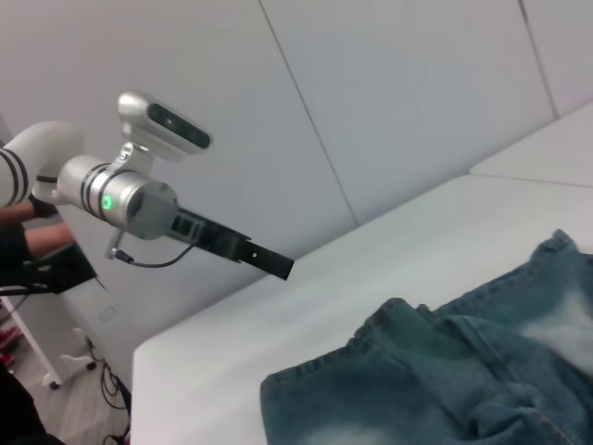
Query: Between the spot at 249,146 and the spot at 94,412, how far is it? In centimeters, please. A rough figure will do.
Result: 209 cm
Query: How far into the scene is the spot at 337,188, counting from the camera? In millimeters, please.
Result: 889 mm
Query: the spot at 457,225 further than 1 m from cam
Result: No
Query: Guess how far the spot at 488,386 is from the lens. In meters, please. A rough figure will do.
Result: 0.39 m
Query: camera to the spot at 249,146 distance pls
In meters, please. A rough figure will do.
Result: 0.84 m
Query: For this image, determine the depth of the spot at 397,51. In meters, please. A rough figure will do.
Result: 0.86 m
